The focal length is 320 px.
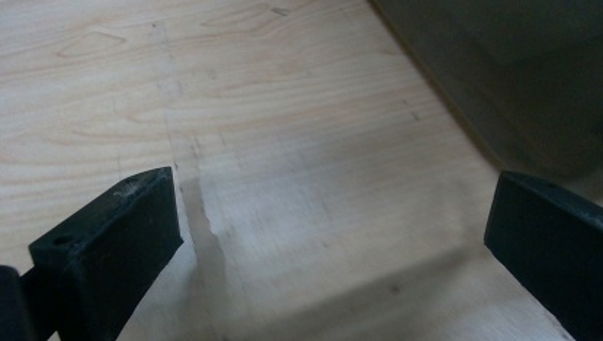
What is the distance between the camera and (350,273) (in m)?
0.10

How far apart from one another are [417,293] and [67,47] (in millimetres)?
192

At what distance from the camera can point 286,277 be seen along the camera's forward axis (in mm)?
103

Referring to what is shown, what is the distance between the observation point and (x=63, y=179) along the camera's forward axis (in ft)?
0.40

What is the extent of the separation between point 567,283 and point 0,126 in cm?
20.0

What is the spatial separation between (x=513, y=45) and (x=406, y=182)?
0.09 meters

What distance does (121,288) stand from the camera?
0.211 feet

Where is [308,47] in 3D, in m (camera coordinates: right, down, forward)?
(0.004, -0.060, 0.152)

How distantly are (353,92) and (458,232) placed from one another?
2.79 inches

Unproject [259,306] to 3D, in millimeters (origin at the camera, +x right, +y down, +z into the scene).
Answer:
(-13, 43, 99)

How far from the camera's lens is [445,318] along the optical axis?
3.80 inches

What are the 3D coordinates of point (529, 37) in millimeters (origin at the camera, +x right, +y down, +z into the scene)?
(111, -65, 151)

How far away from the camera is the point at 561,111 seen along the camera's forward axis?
0.12m

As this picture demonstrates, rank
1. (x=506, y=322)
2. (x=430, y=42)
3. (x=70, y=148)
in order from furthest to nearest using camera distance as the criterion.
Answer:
1. (x=430, y=42)
2. (x=70, y=148)
3. (x=506, y=322)

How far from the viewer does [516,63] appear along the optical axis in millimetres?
140

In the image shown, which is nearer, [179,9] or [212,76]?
[212,76]

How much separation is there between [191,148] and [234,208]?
0.03m

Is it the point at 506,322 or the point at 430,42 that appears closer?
the point at 506,322

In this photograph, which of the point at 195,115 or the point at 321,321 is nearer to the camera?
the point at 321,321

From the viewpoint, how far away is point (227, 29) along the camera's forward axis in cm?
16.0

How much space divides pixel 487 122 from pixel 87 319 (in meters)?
0.14

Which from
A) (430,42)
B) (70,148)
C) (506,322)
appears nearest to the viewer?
(506,322)

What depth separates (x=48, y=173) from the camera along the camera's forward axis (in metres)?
0.12
